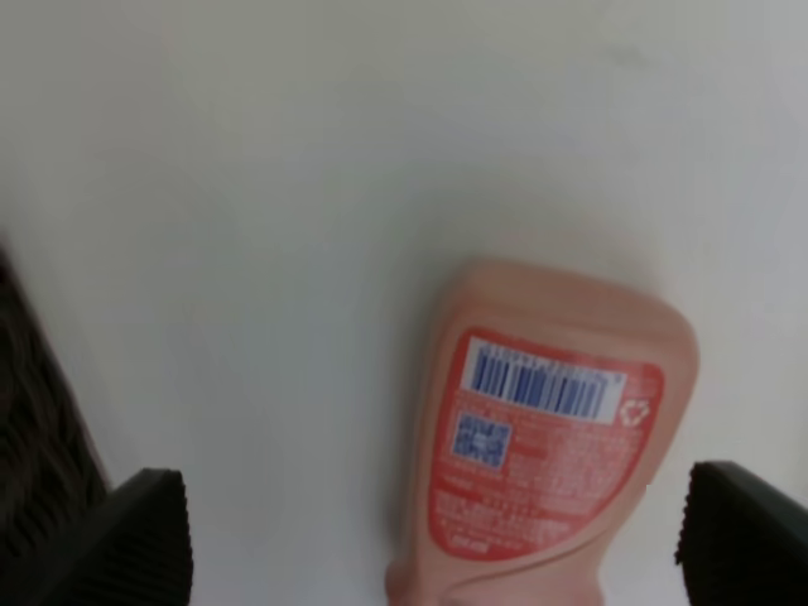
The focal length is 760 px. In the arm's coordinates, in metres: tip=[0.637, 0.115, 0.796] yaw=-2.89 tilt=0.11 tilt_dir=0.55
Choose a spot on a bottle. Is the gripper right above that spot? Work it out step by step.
Bottle: at (543, 442)
Spot straight below the gripper: (448, 352)
Error right in the picture ≈ 0.021 m
Error up in the picture ≈ -0.015 m
Picture right, in the arm's axes = (cos(yaw), sin(yaw)) = (cos(-2.89), sin(-2.89)) = (-0.969, -0.249)
Picture up, in the arm's axes = (-sin(yaw), cos(yaw)) = (0.249, -0.969)
Move = error right × picture right + error up × picture up = 0.021 × (-0.969, -0.249) + (-0.015) × (0.249, -0.969) = (-0.024, 0.009) m
Target = tip + move = (0.637, 0.115) + (-0.024, 0.009) = (0.613, 0.124) m
Length of the move = √((-0.024)² + 0.009²) = 0.026 m
Lined up (within 0.02 m)? 0.026 ≥ 0.02, so no
